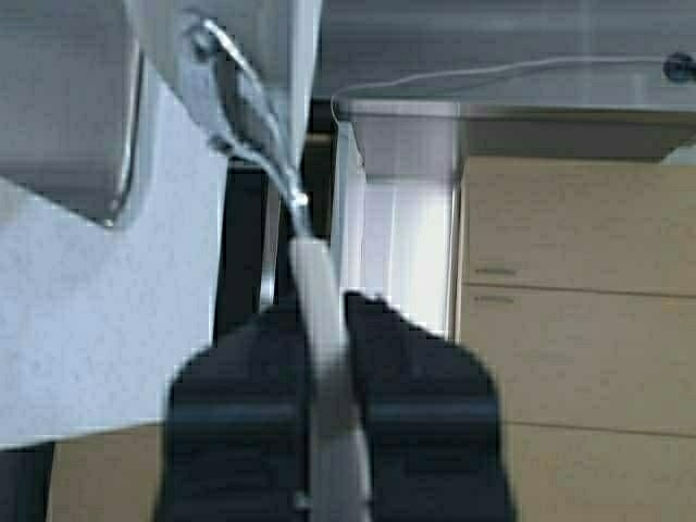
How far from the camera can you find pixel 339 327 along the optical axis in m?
0.12
